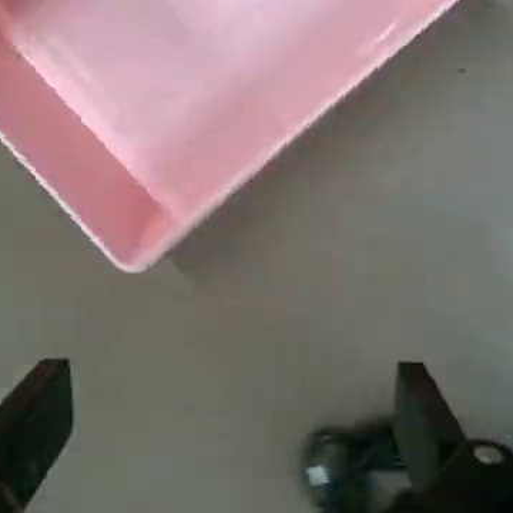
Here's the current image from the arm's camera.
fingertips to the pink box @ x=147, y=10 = 34 cm
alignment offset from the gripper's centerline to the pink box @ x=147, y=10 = 9 cm to the left / 15 cm up
